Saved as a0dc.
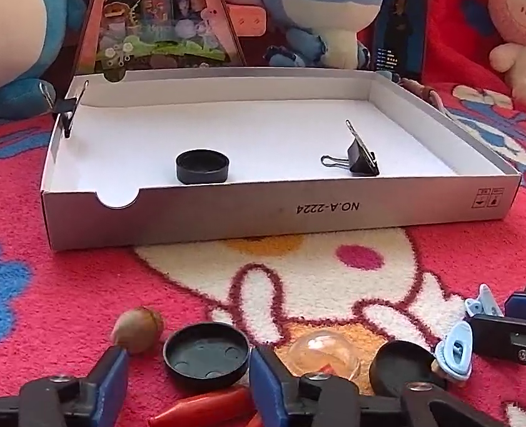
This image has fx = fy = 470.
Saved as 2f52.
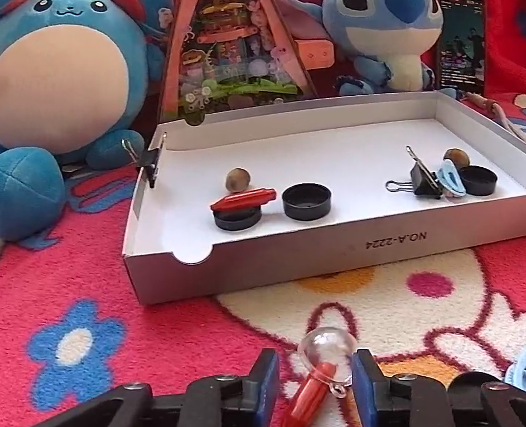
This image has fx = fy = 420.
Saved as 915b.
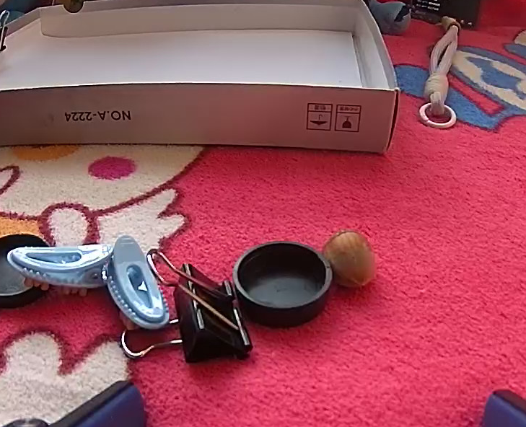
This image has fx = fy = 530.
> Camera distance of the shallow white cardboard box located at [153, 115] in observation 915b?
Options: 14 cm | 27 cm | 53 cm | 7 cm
27 cm
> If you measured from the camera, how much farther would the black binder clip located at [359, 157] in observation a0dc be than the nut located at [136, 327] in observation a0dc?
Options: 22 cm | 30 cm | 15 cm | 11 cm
15 cm
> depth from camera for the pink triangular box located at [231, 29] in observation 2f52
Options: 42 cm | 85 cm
42 cm
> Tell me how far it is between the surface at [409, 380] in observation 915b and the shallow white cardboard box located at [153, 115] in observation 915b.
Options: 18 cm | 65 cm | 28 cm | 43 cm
18 cm
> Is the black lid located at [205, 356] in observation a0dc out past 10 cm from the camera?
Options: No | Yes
Yes
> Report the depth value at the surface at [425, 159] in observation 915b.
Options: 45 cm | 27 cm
27 cm
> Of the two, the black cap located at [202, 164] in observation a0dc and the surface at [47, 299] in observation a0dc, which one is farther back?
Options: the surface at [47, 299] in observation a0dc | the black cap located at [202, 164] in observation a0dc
the black cap located at [202, 164] in observation a0dc
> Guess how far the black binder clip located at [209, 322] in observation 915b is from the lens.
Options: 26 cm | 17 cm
17 cm
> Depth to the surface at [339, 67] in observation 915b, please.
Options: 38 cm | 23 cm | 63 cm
38 cm
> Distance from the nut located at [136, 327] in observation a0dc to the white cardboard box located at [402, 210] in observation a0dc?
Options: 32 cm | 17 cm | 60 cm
17 cm
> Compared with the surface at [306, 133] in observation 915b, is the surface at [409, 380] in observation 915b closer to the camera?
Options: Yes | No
Yes
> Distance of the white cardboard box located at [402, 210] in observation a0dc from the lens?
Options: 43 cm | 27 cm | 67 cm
27 cm
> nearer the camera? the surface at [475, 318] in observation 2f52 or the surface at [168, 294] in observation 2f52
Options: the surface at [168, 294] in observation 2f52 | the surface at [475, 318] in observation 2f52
the surface at [475, 318] in observation 2f52
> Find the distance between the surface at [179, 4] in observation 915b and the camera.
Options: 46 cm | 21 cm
46 cm
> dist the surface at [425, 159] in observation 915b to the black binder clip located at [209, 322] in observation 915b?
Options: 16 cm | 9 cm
16 cm
